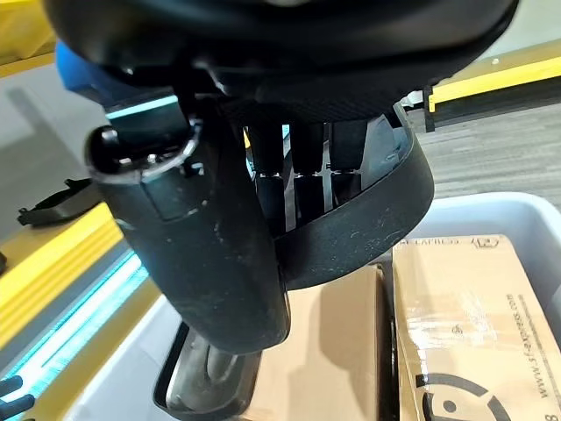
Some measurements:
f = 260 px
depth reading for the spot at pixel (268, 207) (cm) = 11
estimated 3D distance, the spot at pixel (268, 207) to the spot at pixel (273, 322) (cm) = 5
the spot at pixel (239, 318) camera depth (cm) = 8
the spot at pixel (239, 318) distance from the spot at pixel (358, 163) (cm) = 7
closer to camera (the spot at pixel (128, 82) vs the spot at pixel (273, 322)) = spot at pixel (128, 82)
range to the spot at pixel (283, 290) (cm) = 8
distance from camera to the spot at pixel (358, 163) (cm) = 10
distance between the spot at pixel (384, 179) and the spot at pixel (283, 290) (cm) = 5
